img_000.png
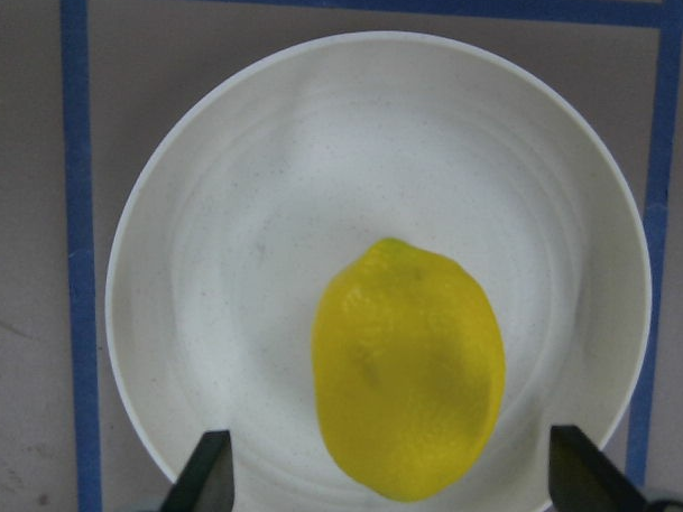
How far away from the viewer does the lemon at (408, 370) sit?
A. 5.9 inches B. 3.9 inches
A
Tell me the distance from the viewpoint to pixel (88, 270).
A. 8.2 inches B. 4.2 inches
A
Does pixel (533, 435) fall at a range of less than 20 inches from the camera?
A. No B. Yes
B
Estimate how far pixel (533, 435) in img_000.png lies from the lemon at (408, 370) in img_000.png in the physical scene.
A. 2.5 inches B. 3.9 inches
B
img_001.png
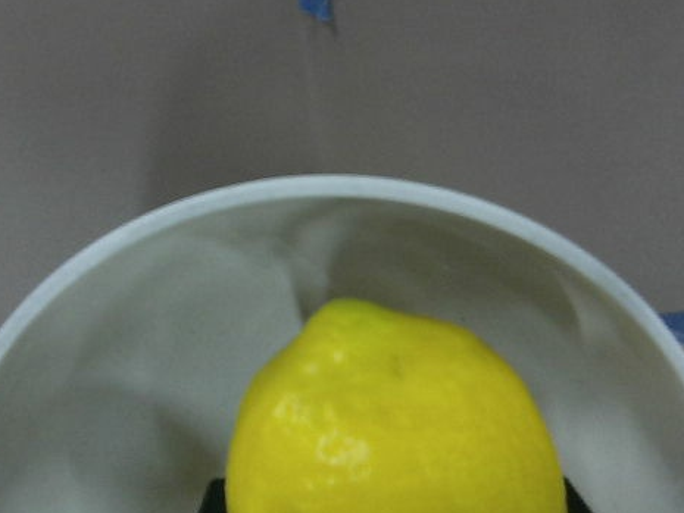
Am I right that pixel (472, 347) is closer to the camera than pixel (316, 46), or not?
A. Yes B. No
A
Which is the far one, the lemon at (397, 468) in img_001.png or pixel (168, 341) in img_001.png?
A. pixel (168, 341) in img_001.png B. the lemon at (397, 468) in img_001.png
A
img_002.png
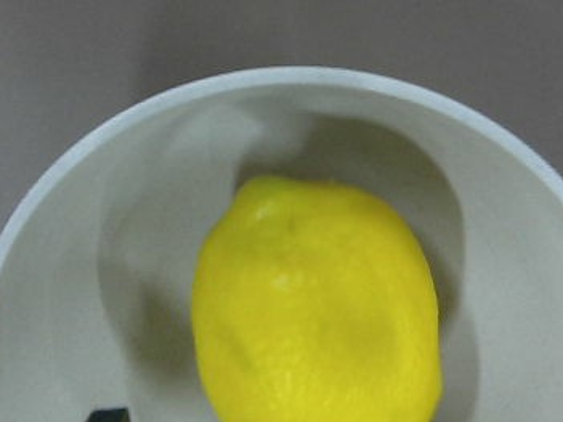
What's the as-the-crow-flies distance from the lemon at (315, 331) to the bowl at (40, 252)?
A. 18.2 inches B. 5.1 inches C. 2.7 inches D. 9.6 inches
C
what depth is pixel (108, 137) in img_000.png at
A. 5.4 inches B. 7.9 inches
B
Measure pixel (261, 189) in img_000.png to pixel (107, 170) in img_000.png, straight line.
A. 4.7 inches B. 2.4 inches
B
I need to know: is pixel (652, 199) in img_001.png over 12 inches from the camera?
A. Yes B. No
B
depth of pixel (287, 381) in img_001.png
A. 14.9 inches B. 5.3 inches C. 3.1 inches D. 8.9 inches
B
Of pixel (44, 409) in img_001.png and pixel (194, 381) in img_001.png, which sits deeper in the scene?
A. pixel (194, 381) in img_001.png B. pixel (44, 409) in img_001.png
A
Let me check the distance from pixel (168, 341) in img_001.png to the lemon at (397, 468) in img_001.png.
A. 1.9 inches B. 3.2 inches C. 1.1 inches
B
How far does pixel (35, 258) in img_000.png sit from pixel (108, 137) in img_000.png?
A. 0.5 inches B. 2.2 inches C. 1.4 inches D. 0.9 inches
B
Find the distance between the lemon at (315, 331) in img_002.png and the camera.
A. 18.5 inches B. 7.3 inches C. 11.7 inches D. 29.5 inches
B
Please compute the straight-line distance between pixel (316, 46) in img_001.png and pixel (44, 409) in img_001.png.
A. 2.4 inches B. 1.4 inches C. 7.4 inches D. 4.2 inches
D
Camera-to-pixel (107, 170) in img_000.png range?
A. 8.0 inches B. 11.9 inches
A
